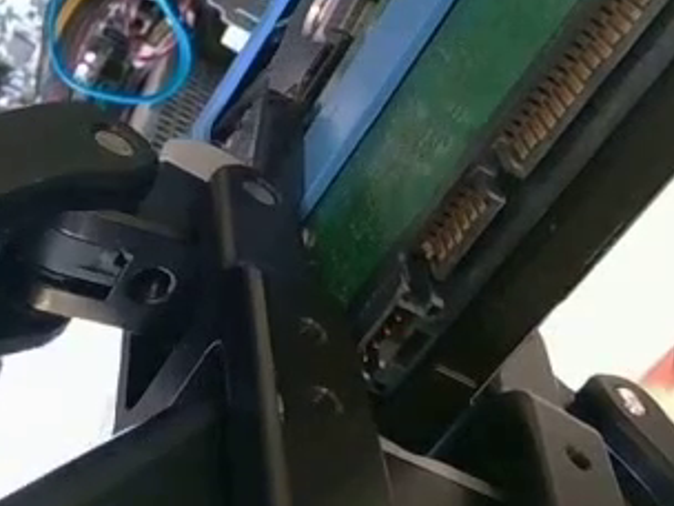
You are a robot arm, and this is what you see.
> Which is the more faraway one, the surface at (482, 103) or the surface at (358, 431)?
A) the surface at (358, 431)
B) the surface at (482, 103)
B
> What's the distance from my viewpoint to the surface at (513, 236)?
A) 6.3 inches
B) 4.0 inches
B
> What's the depth to the surface at (637, 347)?
A) 44.5 inches
B) 22.0 inches
C) 10.9 inches
B
> What's the camera depth reading for the surface at (43, 145)?
A) 8.1 inches
B) 3.9 inches
C) 17.1 inches
B
> Depth reading at the surface at (304, 85)?
A) 9.8 inches
B) 3.9 inches
C) 15.5 inches
D) 6.1 inches
D
> Based on this photo, what's the distance between the surface at (637, 347) and the surface at (358, 431)?
A) 20.2 inches
B) 40.9 inches
A
